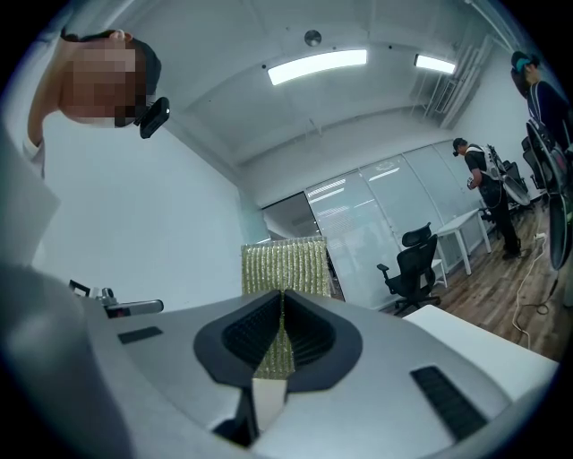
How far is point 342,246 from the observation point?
2077mm

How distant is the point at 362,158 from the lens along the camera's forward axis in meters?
2.25

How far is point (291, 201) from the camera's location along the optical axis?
2.57m

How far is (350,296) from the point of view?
186.3cm

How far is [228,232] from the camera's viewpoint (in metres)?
1.43

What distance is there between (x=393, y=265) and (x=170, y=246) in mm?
2746

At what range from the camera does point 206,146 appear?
178.2 cm

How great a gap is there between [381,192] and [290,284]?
2.65m

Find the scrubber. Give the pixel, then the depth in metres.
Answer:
[284,267], 0.127 metres

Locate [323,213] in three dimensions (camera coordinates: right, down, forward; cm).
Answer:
(66.8, -19.7, 227.9)

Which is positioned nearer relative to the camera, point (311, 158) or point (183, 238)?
point (183, 238)

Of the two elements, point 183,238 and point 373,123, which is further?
point 373,123

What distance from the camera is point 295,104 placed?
72.55 inches

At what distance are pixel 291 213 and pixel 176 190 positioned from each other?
1970mm

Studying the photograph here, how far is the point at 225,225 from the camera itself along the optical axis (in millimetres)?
1415

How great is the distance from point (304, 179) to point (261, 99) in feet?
5.10

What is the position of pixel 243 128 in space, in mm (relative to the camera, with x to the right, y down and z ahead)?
(-738, -1702, 2034)

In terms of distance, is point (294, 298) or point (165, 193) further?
point (165, 193)
